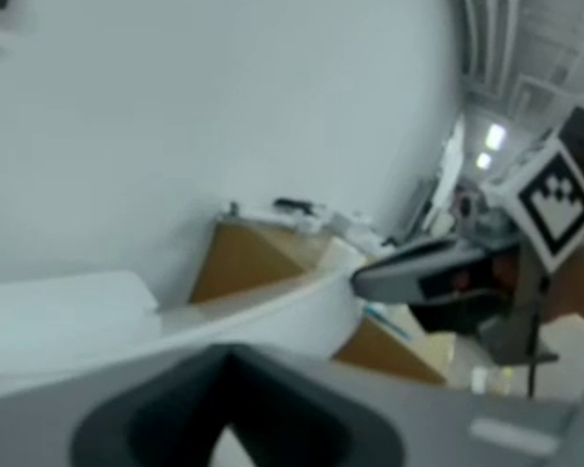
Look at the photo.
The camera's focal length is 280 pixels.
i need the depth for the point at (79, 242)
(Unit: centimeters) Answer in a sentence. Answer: The point at (79, 242) lies at roughly 57.2 cm from the camera.
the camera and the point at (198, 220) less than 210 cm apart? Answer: Yes.
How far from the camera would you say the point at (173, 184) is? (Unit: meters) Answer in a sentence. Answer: The camera is separated from the point at (173, 184) by 0.717 m.
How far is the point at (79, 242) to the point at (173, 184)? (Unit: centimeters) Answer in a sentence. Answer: A straight line from the point at (79, 242) to the point at (173, 184) would be 30.4 cm long.
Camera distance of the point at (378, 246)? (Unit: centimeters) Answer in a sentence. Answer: In camera coordinates, the point at (378, 246) has a depth of 218.8 cm.
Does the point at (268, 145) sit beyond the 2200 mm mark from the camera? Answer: No.
